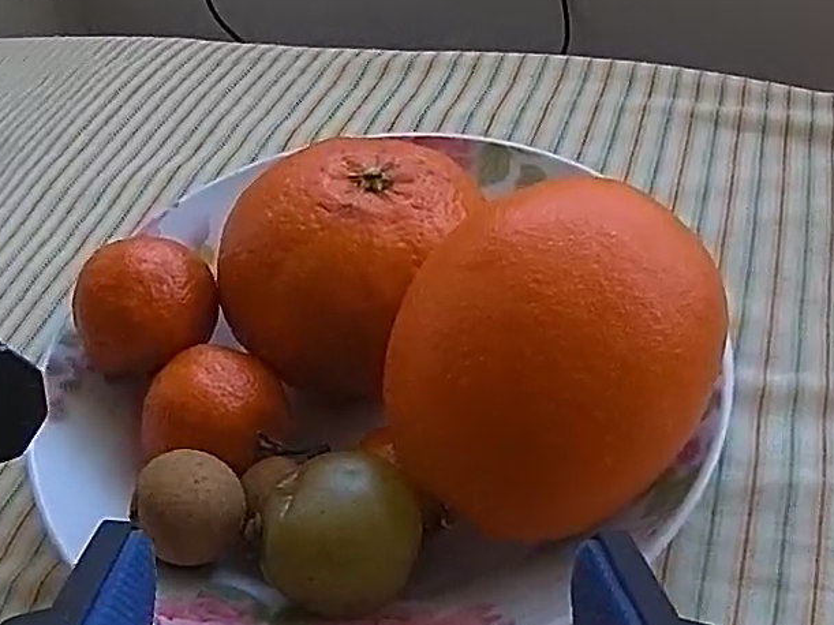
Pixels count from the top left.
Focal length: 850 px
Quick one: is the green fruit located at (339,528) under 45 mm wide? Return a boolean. true
